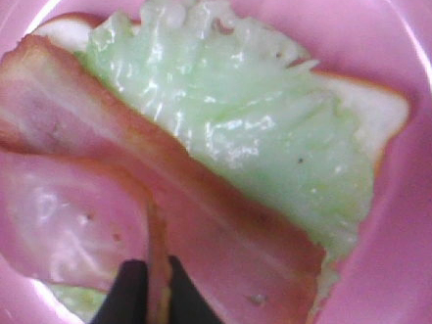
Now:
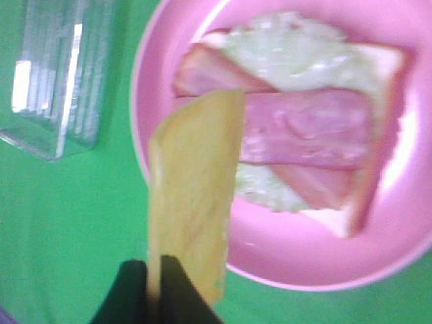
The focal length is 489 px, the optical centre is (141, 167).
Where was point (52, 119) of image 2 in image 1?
out of view
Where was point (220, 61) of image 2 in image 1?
[76, 76]
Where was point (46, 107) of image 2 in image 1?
out of view
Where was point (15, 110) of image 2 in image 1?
out of view
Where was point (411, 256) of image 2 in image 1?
out of view
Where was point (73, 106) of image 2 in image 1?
out of view
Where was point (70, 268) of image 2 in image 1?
out of view
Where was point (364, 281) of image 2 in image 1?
out of view
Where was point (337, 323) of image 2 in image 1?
out of view
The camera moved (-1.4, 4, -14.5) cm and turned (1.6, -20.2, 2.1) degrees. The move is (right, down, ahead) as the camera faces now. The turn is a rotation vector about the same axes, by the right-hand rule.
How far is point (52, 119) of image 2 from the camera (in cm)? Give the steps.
Same point in image 1: out of view, so can't triangulate
Estimated depth ≈ 45.2 cm
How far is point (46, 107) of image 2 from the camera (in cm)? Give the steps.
Same point in image 1: out of view, so can't triangulate
Estimated depth ≈ 45.5 cm
